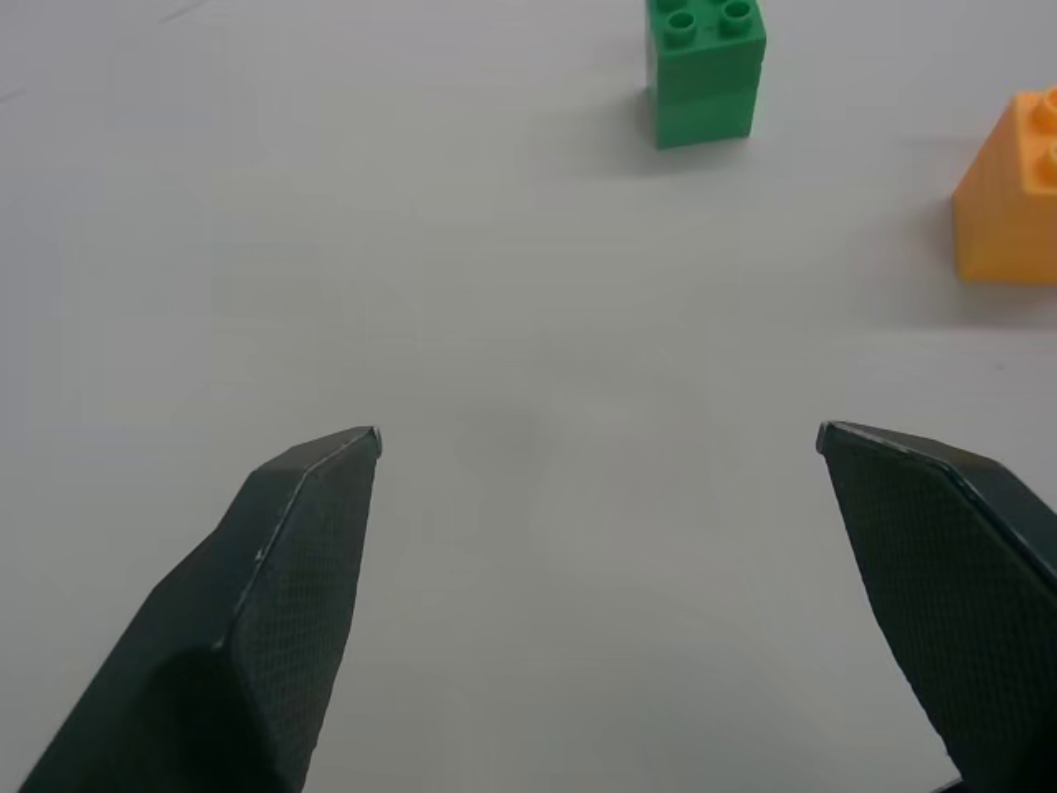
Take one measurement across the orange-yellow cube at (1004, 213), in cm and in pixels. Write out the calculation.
Actual size ~ 4.1 cm
Edge pixels: (1004, 109), (1004, 281)
Size in the image = 281 - 109 = 172 px
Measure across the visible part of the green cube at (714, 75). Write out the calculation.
Actual size ~ 3.0 cm
Edge pixels: (648, 75), (760, 75)
Size in the image = 760 - 648 = 112 px
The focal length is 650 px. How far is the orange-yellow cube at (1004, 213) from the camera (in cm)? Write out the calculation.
Distance = focal length * actual size / size in the image = 650 * 4.1 / 172 = 15.5 cm
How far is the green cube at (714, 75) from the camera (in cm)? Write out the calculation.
Distance = focal length * actual size / size in the image = 650 * 3.0 / 112 = 17.4 cm
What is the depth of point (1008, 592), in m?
0.062
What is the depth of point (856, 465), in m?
0.089
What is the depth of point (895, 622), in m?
0.079
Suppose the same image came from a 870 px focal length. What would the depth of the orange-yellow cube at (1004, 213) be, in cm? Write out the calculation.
Distance = focal length * actual size / size in the image = 870 * 4.1 / 172 = 20.7 cm
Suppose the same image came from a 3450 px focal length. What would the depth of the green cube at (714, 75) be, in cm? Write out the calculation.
Distance = focal length * actual size / size in the image = 3450 * 3.0 / 112 = 92.4 cm
